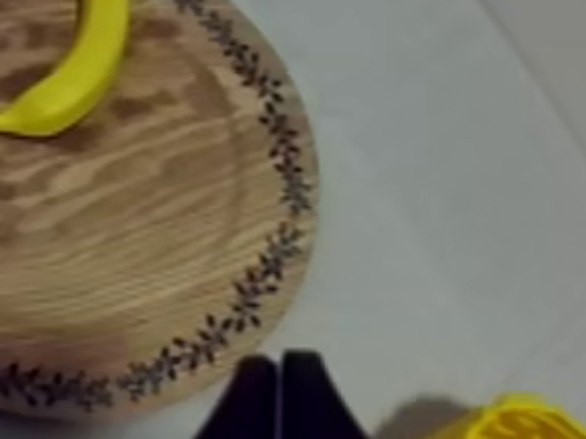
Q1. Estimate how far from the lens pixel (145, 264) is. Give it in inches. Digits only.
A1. 17.7

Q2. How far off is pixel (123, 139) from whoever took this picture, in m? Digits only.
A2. 0.469

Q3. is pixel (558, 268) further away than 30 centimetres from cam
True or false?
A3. true

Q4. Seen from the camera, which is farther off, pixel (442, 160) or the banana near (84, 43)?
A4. pixel (442, 160)

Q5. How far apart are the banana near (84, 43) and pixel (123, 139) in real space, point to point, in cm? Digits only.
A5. 6.3

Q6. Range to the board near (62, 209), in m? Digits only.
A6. 0.441

